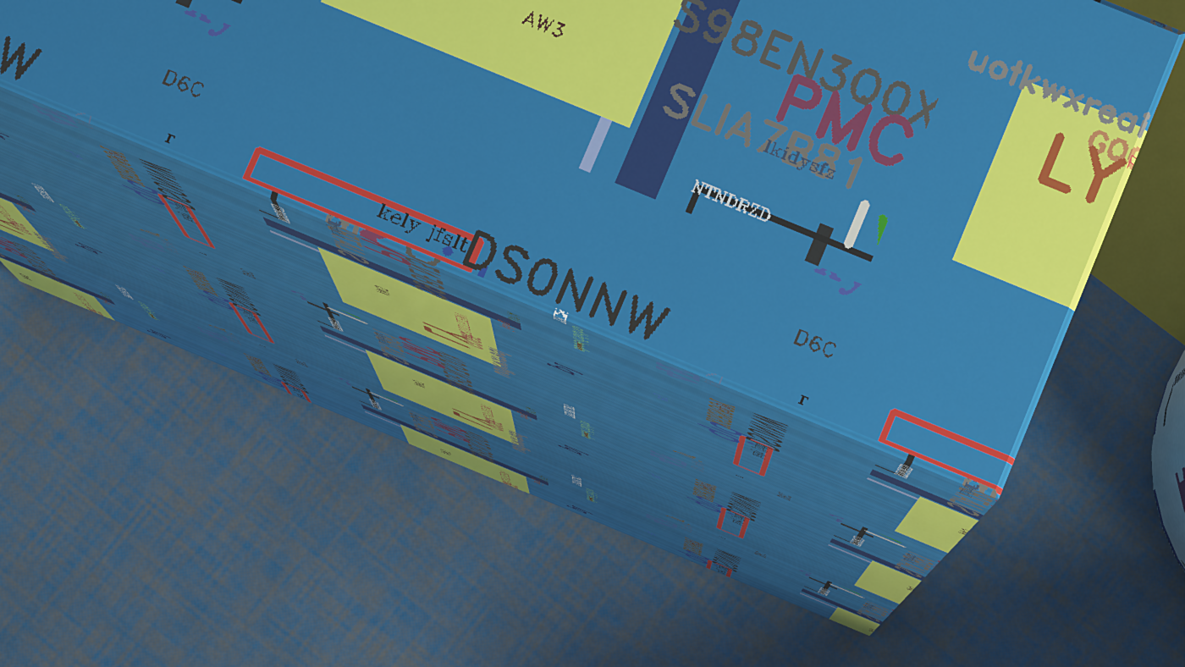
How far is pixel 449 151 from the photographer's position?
16.02 inches

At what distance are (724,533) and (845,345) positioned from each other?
0.490ft

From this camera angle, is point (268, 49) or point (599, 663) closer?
point (268, 49)

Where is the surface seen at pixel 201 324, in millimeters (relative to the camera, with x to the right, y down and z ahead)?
(-65, -1, 567)

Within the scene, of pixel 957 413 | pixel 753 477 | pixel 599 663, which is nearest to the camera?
pixel 957 413

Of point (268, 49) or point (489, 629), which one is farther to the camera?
point (489, 629)

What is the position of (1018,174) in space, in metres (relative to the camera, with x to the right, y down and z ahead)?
(0.051, -0.019, 0.406)

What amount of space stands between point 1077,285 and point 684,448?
0.083 meters

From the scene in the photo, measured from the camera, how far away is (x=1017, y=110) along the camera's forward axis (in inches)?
16.03

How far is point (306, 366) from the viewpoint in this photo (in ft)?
1.845

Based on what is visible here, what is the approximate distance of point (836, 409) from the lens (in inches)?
15.81

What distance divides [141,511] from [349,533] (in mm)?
38

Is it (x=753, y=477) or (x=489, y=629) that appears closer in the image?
(x=753, y=477)

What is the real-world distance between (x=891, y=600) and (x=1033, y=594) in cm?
7.5

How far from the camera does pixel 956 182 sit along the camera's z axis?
40.6 cm

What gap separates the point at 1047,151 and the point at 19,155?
0.142 metres

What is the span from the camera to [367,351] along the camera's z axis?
0.511 meters

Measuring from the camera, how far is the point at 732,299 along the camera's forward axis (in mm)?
404

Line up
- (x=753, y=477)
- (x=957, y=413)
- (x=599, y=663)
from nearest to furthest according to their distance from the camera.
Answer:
(x=957, y=413), (x=753, y=477), (x=599, y=663)

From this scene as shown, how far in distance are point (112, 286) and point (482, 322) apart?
0.487 feet

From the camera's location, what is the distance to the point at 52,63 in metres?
0.409

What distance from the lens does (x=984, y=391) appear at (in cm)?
40.2

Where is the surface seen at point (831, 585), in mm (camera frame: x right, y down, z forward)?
(39, 41, 557)
